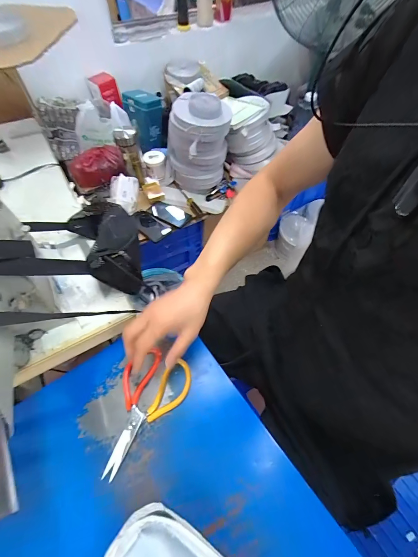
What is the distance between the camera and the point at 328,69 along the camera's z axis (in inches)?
11.59

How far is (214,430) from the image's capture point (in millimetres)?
446

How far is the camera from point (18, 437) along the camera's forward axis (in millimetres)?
537

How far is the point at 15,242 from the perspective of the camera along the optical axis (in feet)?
1.132

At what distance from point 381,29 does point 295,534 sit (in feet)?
1.981

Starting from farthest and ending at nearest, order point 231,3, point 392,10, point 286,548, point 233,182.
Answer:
point 231,3, point 233,182, point 286,548, point 392,10

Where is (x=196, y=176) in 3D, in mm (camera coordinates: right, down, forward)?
(-45, -358, 937)

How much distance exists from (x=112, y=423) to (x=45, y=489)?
0.529 feet

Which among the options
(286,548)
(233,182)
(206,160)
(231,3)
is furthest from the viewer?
(231,3)

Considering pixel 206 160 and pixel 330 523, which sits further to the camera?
pixel 206 160

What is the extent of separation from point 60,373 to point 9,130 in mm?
651

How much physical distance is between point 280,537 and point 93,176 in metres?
1.087

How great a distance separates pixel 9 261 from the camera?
334 millimetres

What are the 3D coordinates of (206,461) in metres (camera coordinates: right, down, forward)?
(-0.005, 0.287, 0.418)

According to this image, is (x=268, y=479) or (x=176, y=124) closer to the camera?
(x=268, y=479)

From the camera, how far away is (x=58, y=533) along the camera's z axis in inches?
18.94

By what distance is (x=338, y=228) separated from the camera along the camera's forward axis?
0.286 metres

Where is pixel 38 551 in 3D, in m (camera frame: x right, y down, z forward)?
(-0.289, 0.465, 0.455)

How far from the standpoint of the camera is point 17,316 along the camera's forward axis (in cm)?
32.0

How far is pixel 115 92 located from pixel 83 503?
49.35 inches

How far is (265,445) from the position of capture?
0.437 meters

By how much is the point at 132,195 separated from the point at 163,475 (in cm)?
78.0

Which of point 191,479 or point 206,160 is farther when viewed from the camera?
point 206,160
